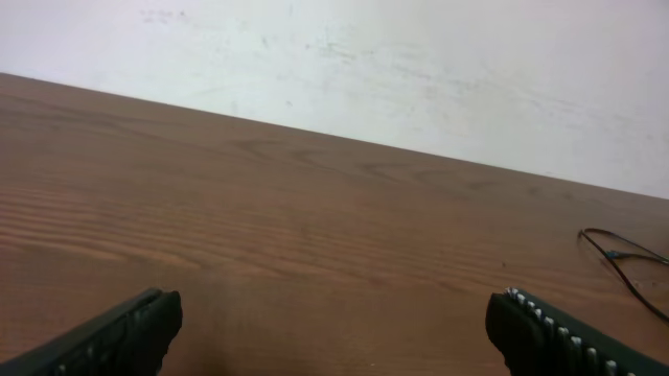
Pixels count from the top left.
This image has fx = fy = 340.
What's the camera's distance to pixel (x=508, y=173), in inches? About 27 in.
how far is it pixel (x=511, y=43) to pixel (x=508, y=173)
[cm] Around 25 cm, point to point.
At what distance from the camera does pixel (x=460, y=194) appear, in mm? Pixel (x=460, y=194) sits about 554 mm away.
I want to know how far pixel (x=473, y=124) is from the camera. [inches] Depth: 25 in.
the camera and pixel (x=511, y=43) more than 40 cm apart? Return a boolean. True
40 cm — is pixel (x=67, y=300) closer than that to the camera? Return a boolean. True
